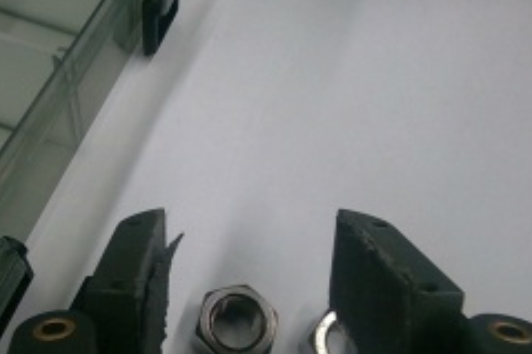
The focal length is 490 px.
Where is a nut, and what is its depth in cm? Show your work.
Location: (237, 326)
Edge pixels: (199, 327), (274, 327)
Span in pixels = 274 − 199 = 75 px
Physical span ≈ 2.0 cm
Depth = focal length × physical span / span in pixels = 490 × 2.0 / 75 = 13.1 cm
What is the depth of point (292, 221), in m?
0.159
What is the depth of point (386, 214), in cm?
16.5
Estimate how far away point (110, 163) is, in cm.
16.0
